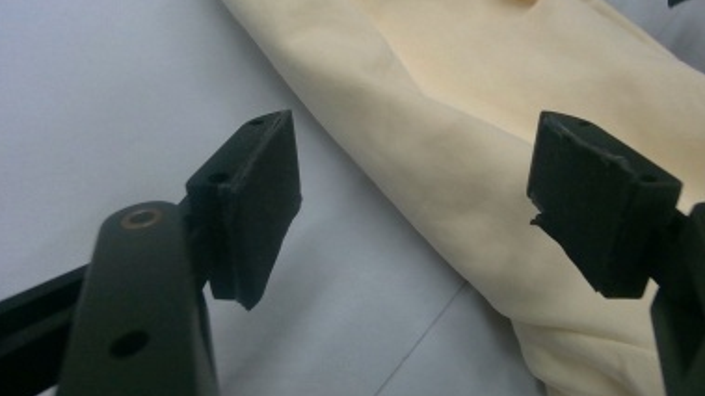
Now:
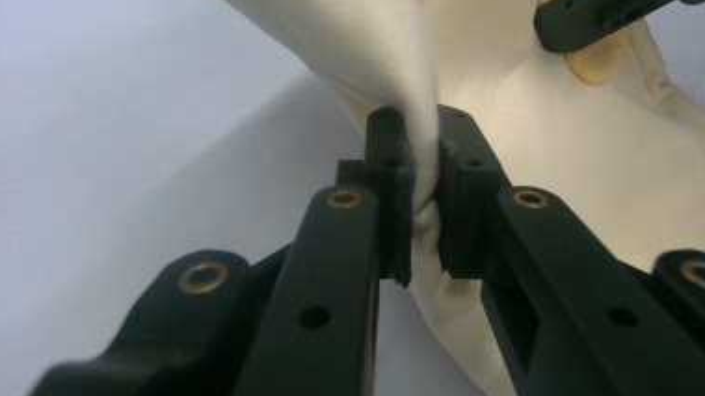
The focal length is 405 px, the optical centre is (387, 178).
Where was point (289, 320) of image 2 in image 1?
on the gripper
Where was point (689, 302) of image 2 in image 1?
on the gripper
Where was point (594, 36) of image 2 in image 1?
moved
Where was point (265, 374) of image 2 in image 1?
on the gripper
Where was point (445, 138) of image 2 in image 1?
on the gripper
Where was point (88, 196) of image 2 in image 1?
[73, 11]
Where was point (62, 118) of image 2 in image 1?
out of view
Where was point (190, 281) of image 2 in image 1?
on the gripper
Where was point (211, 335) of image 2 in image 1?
on the gripper
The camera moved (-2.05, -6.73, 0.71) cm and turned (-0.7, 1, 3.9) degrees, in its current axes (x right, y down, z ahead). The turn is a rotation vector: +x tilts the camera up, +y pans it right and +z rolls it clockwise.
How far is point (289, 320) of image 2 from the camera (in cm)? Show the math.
Match in image 1: it moves with the camera, so can't triangulate
Depth by eye ≈ 5.0 cm
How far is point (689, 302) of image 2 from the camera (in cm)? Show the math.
Match in image 1: it moves with the camera, so can't triangulate
Depth by eye ≈ 5.5 cm
